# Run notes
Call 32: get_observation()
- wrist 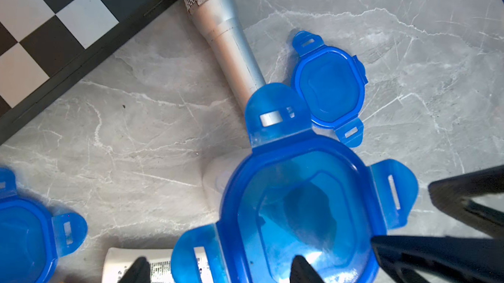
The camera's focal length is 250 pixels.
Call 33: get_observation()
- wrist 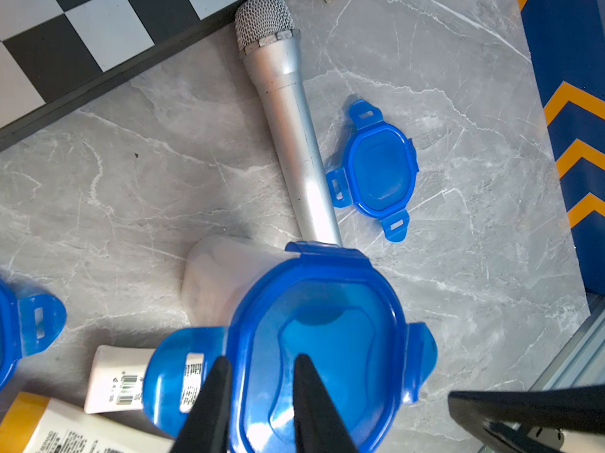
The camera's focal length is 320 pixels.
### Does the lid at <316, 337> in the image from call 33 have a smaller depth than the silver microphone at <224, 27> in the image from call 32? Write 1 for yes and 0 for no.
1

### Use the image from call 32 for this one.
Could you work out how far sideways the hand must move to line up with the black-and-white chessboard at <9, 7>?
0.172 meters left.

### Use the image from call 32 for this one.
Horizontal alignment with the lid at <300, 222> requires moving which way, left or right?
Right.

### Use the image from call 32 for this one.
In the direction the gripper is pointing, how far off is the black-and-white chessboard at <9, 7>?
0.158 meters.

